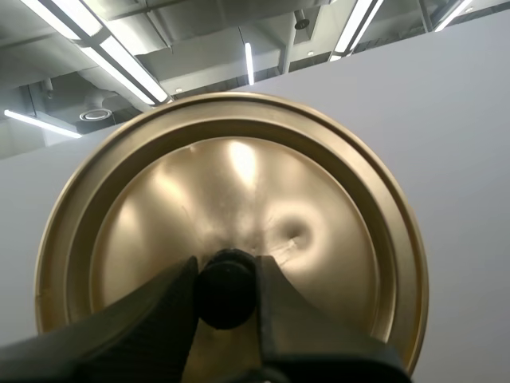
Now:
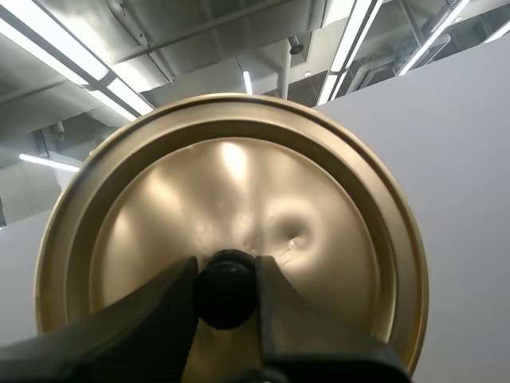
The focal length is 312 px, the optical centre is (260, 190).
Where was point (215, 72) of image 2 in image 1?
[216, 41]
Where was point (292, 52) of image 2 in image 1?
[297, 27]
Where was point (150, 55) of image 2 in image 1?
[147, 14]
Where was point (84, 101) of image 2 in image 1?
[75, 59]
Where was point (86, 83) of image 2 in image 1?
[78, 38]
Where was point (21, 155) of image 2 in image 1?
[6, 112]
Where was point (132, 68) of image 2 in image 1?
[128, 26]
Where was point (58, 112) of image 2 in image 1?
[47, 69]
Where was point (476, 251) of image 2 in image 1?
[474, 232]
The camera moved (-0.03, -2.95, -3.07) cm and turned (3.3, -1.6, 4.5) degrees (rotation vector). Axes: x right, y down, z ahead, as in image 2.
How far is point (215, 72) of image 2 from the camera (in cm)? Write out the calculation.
In image 1: (216, 41)
Lens distortion: small
Without the rotation = (216, 41) rotated by (-3.3, 1.6, -4.5) degrees = (215, 66)
Disparity in y = 66 - 72 = -6 px, too small to triangulate
Depth by eye ≈ 244.9 cm
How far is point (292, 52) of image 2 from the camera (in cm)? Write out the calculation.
In image 1: (297, 27)
Lens distortion: small
Without the rotation = (297, 27) rotated by (-3.3, 1.6, -4.5) degrees = (293, 46)
Disparity in y = 46 - 52 = -6 px, too small to triangulate
Depth by eye ≈ 251.4 cm
